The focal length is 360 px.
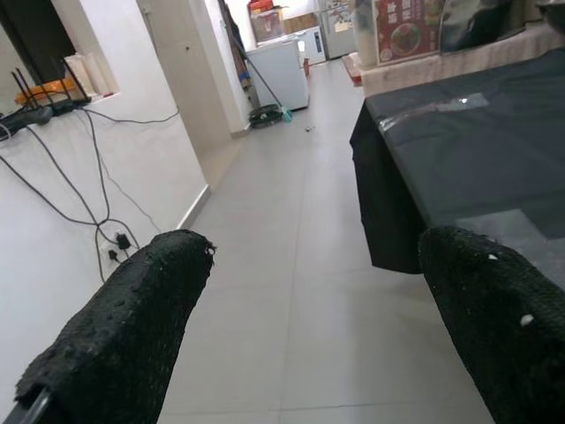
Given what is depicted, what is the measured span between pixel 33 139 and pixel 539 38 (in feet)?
5.12

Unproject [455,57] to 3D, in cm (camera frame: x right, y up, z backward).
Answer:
(53.0, 47.4, -110.7)

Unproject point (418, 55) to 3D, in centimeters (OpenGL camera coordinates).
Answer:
(42.8, 50.0, -114.9)

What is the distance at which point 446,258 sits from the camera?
0.09 m

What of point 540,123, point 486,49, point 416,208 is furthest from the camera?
point 486,49

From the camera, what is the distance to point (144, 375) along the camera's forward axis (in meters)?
0.07

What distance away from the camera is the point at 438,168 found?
460 millimetres

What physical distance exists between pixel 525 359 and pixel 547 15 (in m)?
1.13

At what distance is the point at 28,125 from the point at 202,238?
4.498ft

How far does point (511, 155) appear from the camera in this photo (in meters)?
0.44

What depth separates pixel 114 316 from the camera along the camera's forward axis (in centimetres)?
6.2

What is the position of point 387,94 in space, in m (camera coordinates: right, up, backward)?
(0.239, 0.273, -0.836)

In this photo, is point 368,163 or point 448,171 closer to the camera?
point 448,171

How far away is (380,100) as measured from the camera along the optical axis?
2.651 ft

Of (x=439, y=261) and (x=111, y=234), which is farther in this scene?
(x=111, y=234)

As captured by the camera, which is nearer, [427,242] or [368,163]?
[427,242]

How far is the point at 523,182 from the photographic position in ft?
1.26

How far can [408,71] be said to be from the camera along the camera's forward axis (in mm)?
1147

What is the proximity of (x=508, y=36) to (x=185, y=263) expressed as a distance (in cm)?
135.6

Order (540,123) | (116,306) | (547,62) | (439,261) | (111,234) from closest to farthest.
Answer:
(116,306) < (439,261) < (540,123) < (547,62) < (111,234)

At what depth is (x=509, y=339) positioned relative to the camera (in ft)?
0.22

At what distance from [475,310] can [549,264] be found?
260mm

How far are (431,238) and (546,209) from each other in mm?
314
